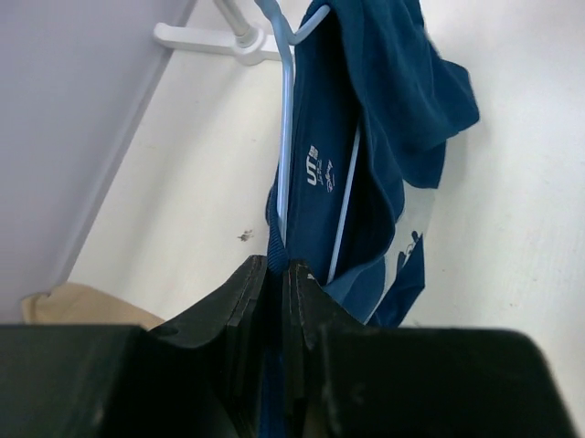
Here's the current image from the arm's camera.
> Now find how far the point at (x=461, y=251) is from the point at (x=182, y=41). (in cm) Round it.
53 centimetres.
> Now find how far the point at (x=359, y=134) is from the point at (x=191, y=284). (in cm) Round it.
36 centimetres.
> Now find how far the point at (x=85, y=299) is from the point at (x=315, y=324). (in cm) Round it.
55 centimetres.
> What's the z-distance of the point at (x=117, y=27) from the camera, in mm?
545 millimetres.
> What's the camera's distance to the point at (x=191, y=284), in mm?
486 millimetres.
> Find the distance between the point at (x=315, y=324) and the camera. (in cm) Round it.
8 centimetres.
